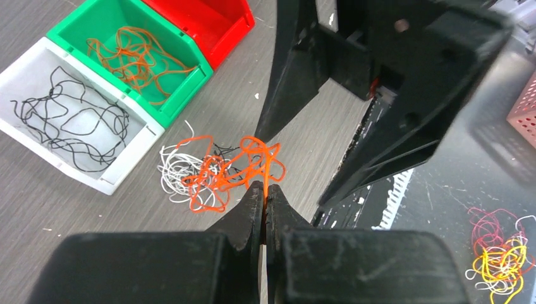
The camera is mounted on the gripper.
> Horizontally in the photo, is the path from the red rectangular plastic bin near (217, 21) to the green bin near (95, 20) to the right or to the left?
Left.
> Does the white bin near (58, 125) have to be shifted right or left in the frame to come in line with the gripper?
Right.
> Relative to the photo, should the white bin near (58, 125) be pushed down or up so it arrives at the green bin near (95, 20)?
Up.
> With the white bin near (58, 125) as the fixed target, is the red rectangular plastic bin near (217, 21) moved down or up in the image?
Down.
